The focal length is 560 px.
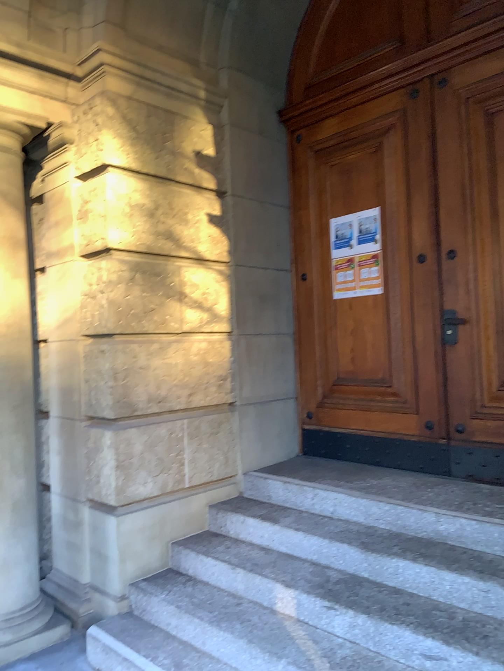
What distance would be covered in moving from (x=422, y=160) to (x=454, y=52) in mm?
652

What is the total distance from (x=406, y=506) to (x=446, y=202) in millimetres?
1873

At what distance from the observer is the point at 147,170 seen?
11.7ft

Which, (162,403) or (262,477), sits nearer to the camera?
(162,403)

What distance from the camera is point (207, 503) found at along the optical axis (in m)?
3.77

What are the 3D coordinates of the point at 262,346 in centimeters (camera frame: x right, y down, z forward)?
(9, 13, 420)

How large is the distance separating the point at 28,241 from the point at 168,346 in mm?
1055

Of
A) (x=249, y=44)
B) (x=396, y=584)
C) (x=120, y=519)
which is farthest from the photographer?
(x=249, y=44)

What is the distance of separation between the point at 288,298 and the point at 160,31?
210cm

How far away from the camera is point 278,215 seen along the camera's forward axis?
439 cm

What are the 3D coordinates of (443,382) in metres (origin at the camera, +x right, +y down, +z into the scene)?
(1.23, 0.35, 3.57)

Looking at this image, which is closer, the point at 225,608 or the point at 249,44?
the point at 225,608

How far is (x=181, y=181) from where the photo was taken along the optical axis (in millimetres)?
3783

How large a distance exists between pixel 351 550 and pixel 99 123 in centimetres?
291

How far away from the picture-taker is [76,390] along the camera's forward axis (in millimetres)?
3549

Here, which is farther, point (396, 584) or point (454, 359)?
point (454, 359)

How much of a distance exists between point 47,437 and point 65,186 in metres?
1.69

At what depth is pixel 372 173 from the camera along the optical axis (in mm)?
3924

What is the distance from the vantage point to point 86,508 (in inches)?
137

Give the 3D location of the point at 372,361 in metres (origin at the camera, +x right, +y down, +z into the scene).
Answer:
(0.86, 0.24, 3.93)

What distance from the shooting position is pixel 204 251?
389 centimetres

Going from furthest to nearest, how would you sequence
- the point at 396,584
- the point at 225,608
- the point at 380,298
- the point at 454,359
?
the point at 380,298 → the point at 454,359 → the point at 225,608 → the point at 396,584

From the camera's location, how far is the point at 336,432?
4.15 metres
